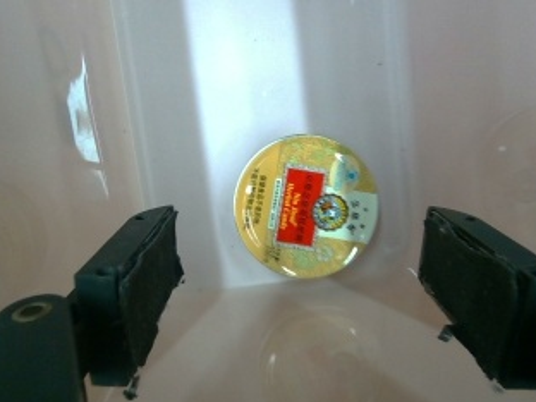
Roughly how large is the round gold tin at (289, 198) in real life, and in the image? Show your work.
True size ≈ 6.8 cm
Edges: (243, 175), (369, 238)
Size in the image = sqrt((369 - 243)^2 + (238 - 175)^2) = 141 px
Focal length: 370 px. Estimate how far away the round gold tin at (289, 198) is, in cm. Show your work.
Depth = focal length * true size / size in the image = 370 * 6.8 / 141 = 17.8 cm
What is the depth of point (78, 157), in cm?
19.6
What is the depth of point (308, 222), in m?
0.18
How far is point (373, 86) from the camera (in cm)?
19.5
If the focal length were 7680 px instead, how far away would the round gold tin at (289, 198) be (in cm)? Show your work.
Depth = focal length * true size / size in the image = 7680 * 6.8 / 141 = 370.4 cm
